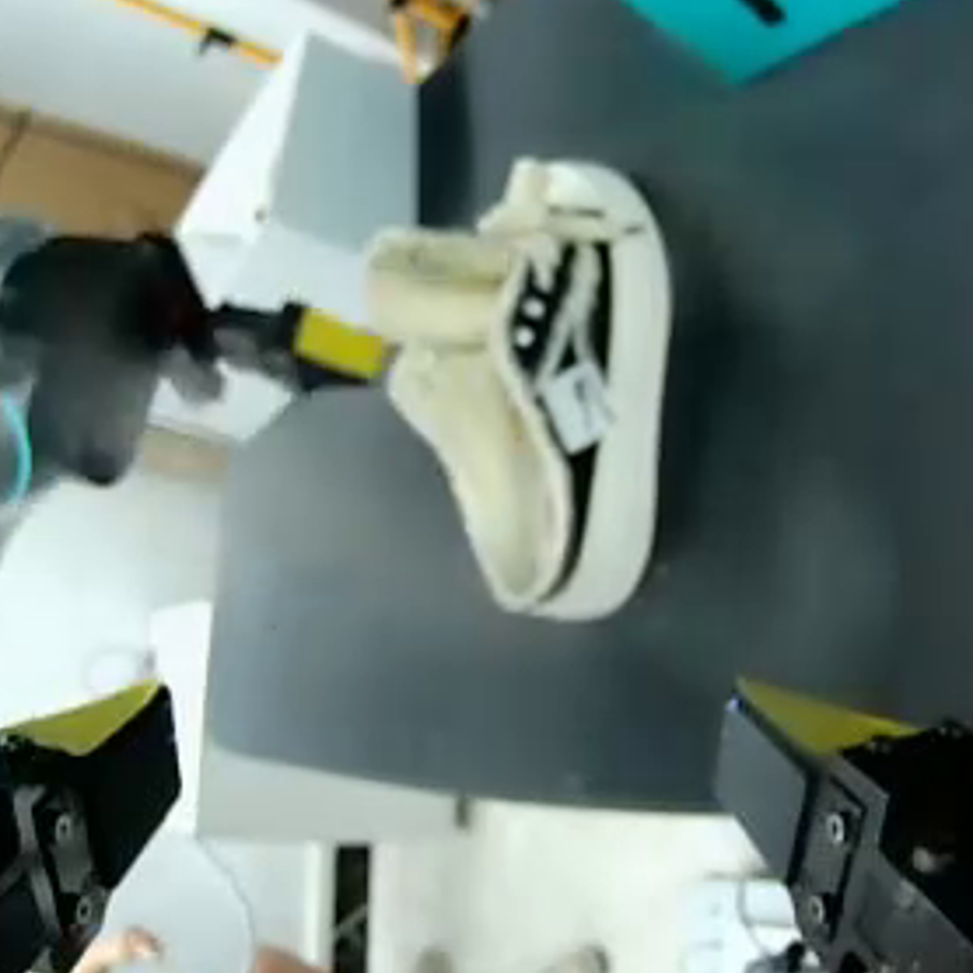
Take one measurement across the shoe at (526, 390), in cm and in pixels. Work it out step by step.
Real size ≈ 13.6 cm
Edge pixels: (390, 390), (659, 390)
Size in pixels = 659 - 390 = 269 px
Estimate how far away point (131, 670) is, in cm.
149.5
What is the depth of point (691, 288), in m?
0.367
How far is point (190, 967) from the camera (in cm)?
137.8
